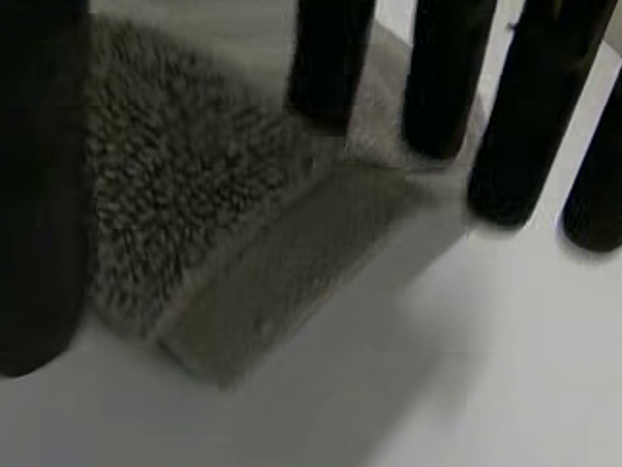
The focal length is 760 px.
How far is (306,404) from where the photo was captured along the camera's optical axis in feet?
0.518

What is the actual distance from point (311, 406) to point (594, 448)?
0.097m

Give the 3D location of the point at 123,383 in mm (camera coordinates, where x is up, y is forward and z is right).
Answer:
(-27, 137, -34)

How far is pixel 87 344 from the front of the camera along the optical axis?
138 millimetres

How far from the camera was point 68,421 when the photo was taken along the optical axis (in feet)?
0.415

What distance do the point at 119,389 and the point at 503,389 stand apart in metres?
0.110

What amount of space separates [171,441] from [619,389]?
0.162 metres

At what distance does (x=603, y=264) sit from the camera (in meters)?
0.297

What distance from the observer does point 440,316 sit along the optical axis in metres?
0.207

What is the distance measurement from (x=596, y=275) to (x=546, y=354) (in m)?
0.072

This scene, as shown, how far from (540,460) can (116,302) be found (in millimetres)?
117

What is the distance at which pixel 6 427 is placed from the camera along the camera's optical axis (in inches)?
4.75

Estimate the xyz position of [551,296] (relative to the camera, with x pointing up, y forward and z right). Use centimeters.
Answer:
(-2.1, 25.2, 8.1)

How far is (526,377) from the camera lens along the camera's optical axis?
0.693 ft

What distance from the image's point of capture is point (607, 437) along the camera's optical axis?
0.706ft

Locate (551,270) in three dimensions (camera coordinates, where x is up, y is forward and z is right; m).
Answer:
(-0.013, 0.265, 0.085)

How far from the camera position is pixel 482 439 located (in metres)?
0.184

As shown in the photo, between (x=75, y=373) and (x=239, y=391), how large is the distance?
33mm
